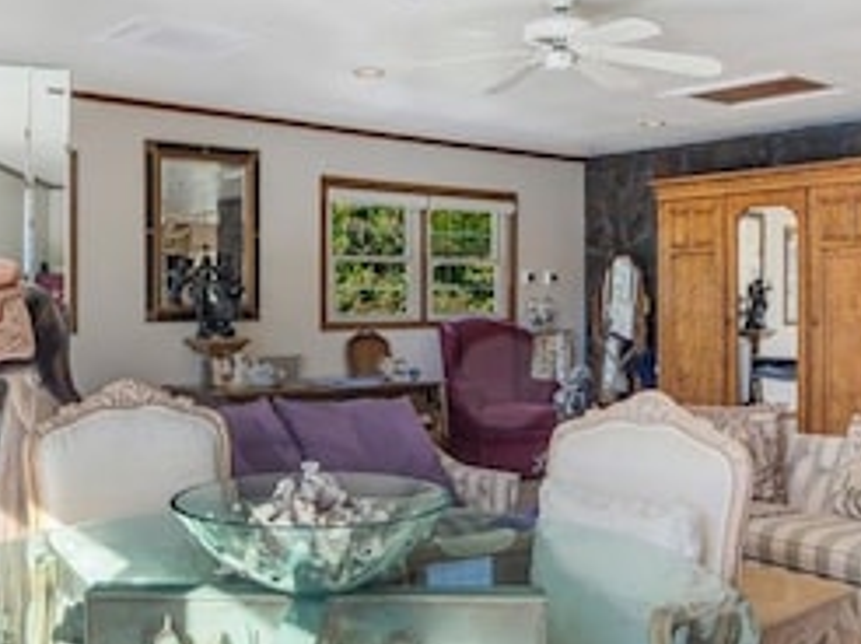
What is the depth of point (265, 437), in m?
3.81
